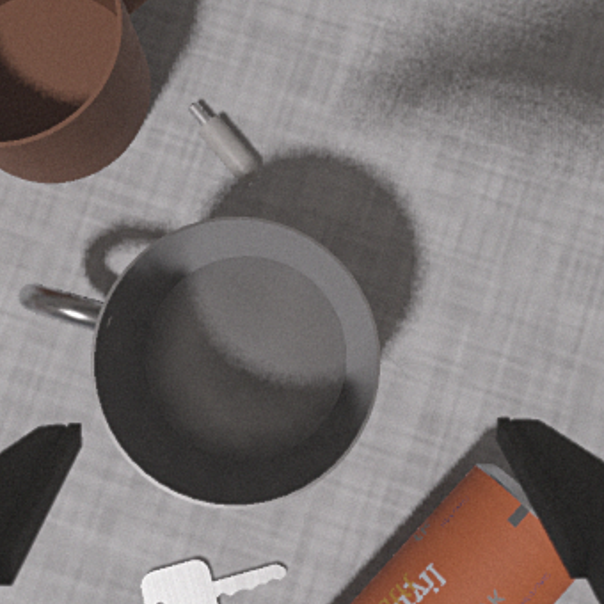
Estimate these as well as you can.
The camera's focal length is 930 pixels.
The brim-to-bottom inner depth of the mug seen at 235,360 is 87 millimeters.
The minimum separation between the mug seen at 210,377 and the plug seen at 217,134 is 28 millimeters.
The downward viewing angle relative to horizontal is 87°.
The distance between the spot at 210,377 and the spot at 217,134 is 101 millimeters.
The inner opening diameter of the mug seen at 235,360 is 90 millimeters.
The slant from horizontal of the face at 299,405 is 0°.
